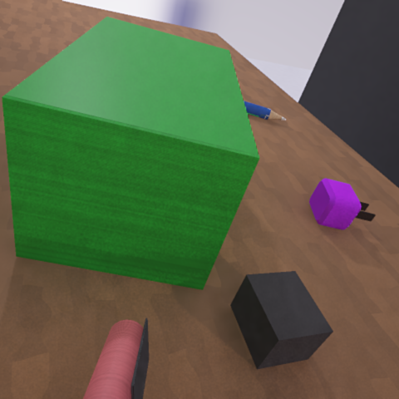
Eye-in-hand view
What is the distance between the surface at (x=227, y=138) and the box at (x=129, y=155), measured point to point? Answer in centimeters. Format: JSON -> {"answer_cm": 3.9}
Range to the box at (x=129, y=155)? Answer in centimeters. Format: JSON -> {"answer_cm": 12.8}
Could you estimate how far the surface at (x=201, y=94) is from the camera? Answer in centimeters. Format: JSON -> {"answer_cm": 16.4}
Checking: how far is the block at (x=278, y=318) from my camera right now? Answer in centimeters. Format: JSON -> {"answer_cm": 14.5}
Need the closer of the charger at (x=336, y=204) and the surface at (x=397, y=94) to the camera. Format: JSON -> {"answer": "charger at (x=336, y=204)"}
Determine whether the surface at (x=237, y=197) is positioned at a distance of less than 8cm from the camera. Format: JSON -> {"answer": false}
